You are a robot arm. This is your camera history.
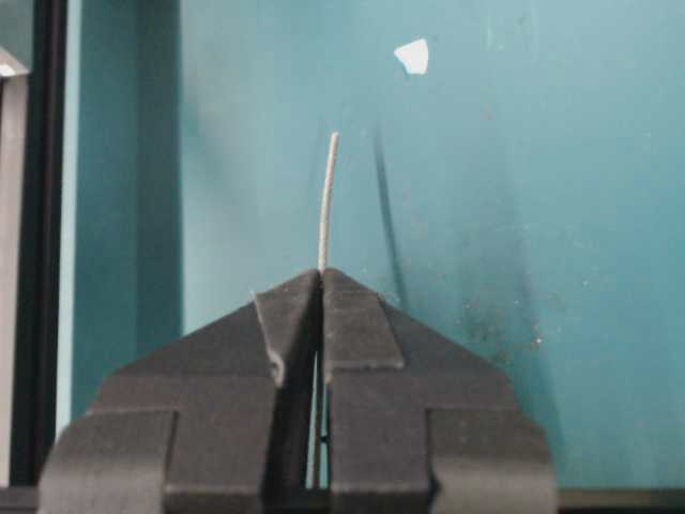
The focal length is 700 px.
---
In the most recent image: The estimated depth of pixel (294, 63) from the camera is 0.212 m.
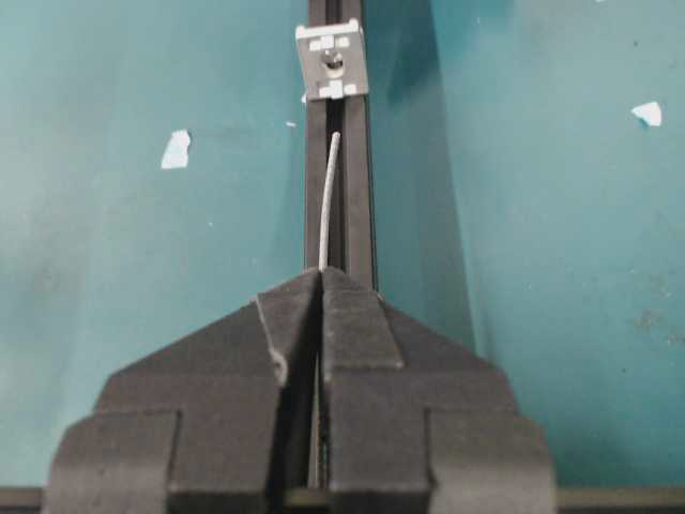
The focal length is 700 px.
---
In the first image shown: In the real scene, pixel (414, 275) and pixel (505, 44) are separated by 0.074 m, point to point.
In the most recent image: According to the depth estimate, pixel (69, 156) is 0.278 m from the camera.
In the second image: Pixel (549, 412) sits 0.205 m from the camera.
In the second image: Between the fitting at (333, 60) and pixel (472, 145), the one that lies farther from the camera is pixel (472, 145).
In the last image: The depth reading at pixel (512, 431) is 0.073 m.
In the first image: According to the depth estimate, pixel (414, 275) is 0.194 m from the camera.
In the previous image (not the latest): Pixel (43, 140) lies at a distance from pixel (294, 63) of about 0.076 m.
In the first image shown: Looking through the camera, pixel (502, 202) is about 0.195 m away.
